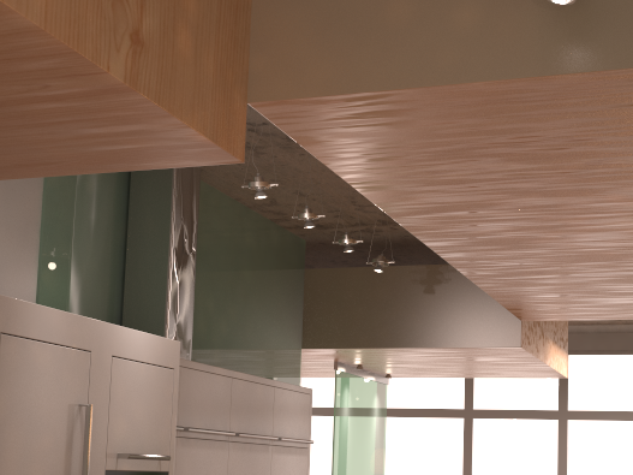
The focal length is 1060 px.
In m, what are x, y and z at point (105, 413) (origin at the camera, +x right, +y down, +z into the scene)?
(-0.77, 0.64, 3.84)

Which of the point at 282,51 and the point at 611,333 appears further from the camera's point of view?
the point at 611,333

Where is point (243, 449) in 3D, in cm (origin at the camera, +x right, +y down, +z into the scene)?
(-40, 113, 562)

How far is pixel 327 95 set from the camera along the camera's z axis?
2.99 m

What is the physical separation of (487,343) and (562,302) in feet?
3.12

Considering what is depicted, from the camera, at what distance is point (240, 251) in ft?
21.7

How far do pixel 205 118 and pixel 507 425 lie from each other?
8.97 m

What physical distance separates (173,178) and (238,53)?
232 cm

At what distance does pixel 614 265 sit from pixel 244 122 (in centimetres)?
262

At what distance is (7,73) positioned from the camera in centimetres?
244

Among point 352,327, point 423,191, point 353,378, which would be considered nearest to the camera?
point 423,191

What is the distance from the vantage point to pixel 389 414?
1167 centimetres

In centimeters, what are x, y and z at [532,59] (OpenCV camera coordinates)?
(56, -46, 279)

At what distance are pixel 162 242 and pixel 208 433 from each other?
96 centimetres

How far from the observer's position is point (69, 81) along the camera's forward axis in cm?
247

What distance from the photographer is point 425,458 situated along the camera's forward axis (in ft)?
37.5

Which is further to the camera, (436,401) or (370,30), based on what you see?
(436,401)

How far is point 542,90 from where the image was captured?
2871 millimetres

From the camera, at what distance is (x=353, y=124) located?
10.5 feet

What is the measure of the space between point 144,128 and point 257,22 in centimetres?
55

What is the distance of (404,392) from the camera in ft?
38.3

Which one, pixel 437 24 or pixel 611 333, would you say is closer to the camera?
pixel 437 24

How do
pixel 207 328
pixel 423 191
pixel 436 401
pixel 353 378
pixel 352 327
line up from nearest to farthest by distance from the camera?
pixel 423 191
pixel 207 328
pixel 352 327
pixel 353 378
pixel 436 401
